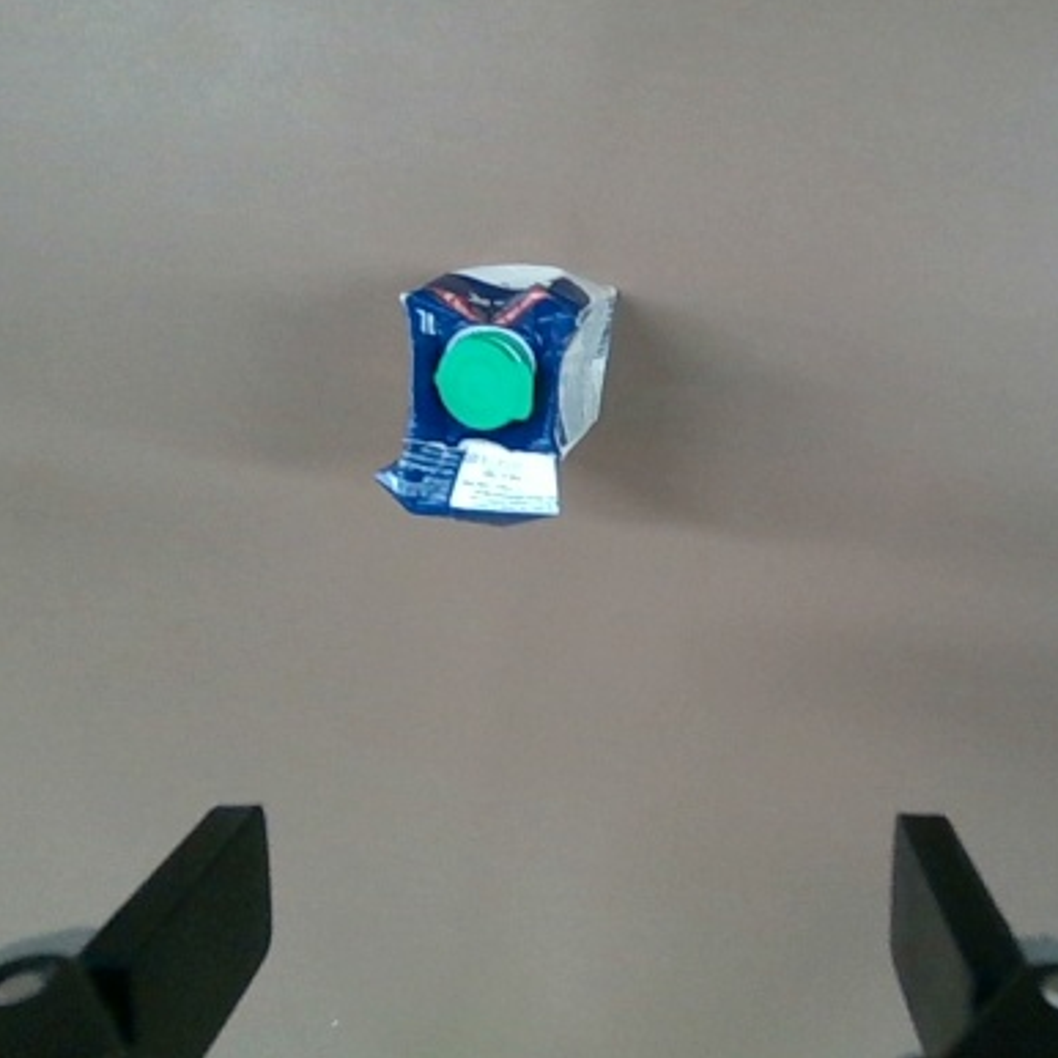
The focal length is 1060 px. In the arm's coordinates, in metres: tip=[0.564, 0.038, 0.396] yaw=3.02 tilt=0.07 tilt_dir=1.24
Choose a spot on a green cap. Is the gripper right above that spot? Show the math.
Green cap: at (486, 365)
Spot straight below the gripper: (645, 424)
Gap right in the image ≈ -0.050 m
Gap up in the image ≈ 0.051 m
Image right, in the arm's axes = (cos(yaw), sin(yaw)) = (cos(3.02), sin(3.02)) = (-0.993, 0.121)
Image up, in the arm's axes = (-sin(yaw), cos(yaw)) = (-0.121, -0.993)
Move = gap right * image right + gap up * image up = -0.050 * (-0.993, 0.121) + 0.051 * (-0.121, -0.993) = (0.043, -0.057) m
New position = tip + move = (0.564, 0.038) + (0.043, -0.057) = (0.607, -0.019) m
Distance to move = sqrt(0.043^2 + (-0.057)^2) = 0.071 m
Lined up (within 0.02 m)? 0.071 >= 0.02, so no
